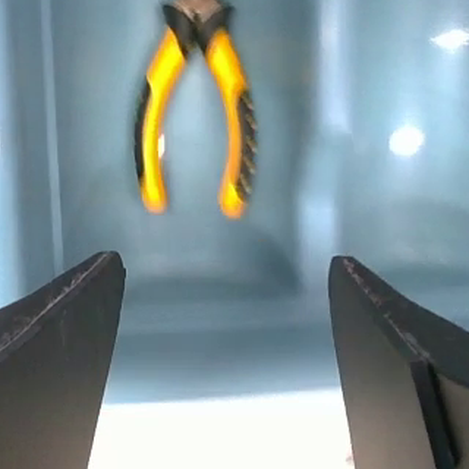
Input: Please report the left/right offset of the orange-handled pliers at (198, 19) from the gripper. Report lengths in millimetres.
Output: Just about 17 millimetres to the left.
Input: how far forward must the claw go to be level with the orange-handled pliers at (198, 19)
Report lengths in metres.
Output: Around 0.150 metres forward.
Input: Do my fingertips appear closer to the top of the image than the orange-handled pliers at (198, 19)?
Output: No.
